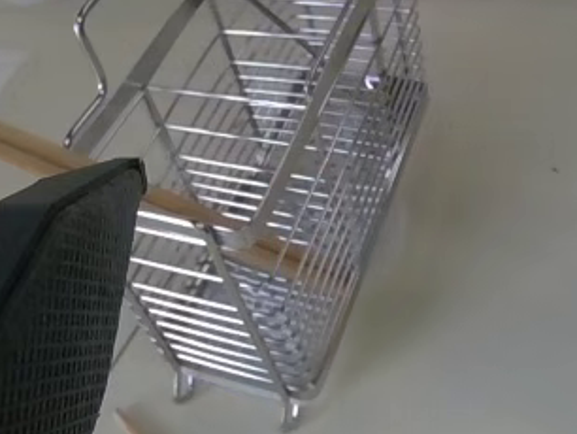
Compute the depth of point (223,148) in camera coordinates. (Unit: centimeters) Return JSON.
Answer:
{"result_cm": 42.6}
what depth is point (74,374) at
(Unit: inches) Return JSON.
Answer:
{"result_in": 3.2}
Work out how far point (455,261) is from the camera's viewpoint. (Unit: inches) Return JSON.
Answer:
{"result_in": 14.7}
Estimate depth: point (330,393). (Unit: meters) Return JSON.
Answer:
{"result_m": 0.345}
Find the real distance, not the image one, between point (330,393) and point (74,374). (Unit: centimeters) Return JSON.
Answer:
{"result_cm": 27.5}
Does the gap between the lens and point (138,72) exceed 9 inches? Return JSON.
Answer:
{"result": true}
